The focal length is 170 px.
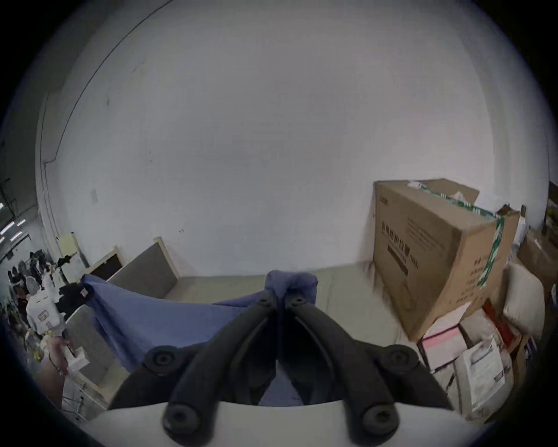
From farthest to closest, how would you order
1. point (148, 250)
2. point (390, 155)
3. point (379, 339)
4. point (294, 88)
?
1. point (148, 250)
2. point (390, 155)
3. point (294, 88)
4. point (379, 339)

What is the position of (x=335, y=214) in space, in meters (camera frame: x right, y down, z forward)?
(0.312, -0.053, 0.871)

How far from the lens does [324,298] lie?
77.3 centimetres

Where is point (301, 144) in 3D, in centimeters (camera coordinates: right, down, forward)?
(11.2, -39.4, 75.4)

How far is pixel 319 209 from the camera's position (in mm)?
872

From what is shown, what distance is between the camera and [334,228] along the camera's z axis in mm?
904

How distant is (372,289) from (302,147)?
2.679 ft

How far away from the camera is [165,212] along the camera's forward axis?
100.5 cm

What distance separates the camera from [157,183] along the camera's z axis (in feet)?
3.041

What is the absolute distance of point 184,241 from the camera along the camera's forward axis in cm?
107.5

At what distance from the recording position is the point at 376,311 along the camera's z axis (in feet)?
1.987

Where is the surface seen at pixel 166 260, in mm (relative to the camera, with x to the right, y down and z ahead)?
(-899, 297, 1104)

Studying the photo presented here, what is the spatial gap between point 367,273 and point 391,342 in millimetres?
452

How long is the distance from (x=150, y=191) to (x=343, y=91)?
4.518 ft

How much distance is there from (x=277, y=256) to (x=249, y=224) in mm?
265

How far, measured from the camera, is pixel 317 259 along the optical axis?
989mm

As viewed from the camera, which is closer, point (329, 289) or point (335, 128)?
point (335, 128)

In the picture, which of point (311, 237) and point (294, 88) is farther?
point (311, 237)

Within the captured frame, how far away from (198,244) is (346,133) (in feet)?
3.725

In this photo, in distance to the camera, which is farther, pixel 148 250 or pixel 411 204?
pixel 148 250

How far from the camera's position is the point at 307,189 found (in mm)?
840

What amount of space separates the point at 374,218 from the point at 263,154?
0.706 meters

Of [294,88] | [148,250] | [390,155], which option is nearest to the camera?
[294,88]
